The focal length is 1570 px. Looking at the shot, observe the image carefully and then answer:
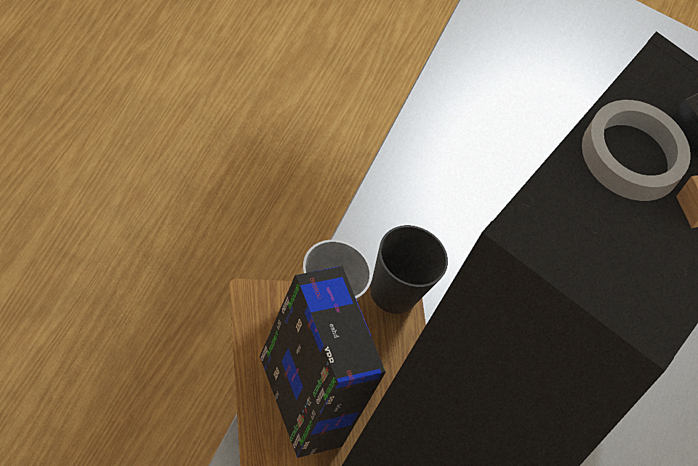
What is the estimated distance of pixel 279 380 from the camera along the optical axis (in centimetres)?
192.4

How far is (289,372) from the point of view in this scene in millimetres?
1886

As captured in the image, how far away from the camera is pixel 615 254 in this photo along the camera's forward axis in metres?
1.459

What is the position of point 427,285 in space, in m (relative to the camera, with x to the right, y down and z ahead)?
(0.098, 0.065, 1.983)

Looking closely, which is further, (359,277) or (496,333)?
(359,277)

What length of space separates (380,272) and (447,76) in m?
0.428

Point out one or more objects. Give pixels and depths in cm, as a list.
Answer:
- box (321,361): 178.5 cm

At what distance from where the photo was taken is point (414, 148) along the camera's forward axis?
2219 mm

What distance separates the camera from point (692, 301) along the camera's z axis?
1.452 metres

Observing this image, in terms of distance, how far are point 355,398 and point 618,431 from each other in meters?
0.426

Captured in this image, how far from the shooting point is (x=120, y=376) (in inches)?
106.52

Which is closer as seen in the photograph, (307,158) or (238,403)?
(238,403)

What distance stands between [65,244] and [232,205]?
1.069 ft

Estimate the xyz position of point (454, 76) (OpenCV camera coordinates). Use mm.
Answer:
(155, -229, 2309)

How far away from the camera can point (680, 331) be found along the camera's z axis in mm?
1431

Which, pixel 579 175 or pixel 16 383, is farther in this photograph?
pixel 16 383

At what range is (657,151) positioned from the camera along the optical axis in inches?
60.67

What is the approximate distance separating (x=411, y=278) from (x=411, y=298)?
0.242ft
